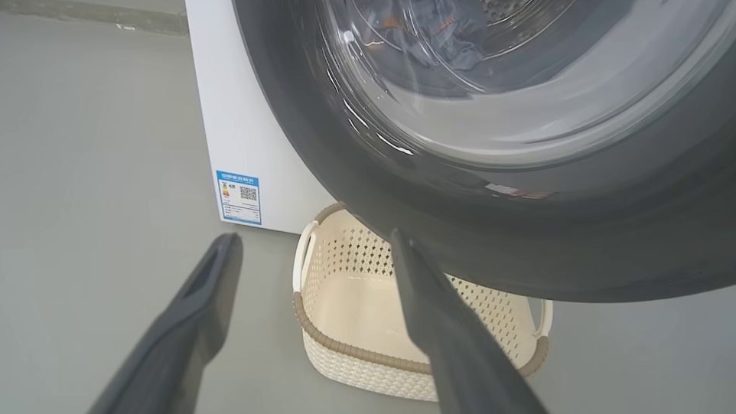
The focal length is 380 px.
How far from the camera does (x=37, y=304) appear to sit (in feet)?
1.536

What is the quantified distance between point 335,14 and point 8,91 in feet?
2.824

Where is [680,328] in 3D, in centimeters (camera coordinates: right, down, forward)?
(48.2, 18.7, 62.0)

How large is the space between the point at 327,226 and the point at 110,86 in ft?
2.278

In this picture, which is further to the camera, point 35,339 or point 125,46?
point 125,46

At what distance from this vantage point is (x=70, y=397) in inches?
15.91

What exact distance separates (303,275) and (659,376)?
20.20 inches

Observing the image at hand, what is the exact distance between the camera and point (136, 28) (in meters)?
0.953

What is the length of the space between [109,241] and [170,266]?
4.74 inches

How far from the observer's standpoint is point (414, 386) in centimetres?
41.7

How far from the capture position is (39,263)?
0.509 meters

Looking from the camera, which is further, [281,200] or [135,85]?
[135,85]

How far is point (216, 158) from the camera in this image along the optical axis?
0.505 m

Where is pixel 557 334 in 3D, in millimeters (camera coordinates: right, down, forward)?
(273, 185, 578)

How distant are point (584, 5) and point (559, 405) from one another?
0.472 metres

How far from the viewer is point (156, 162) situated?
0.683 metres

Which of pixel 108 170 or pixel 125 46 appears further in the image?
pixel 125 46

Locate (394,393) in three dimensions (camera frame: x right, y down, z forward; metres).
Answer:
(0.030, 0.218, 0.454)

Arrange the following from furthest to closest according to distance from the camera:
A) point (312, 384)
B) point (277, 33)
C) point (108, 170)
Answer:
point (108, 170) → point (312, 384) → point (277, 33)

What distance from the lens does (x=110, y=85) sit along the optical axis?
0.791 m

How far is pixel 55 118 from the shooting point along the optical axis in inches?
27.48

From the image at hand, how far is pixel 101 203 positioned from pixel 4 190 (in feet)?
0.589

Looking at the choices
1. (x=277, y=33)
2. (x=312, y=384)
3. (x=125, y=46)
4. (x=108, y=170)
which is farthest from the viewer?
(x=125, y=46)
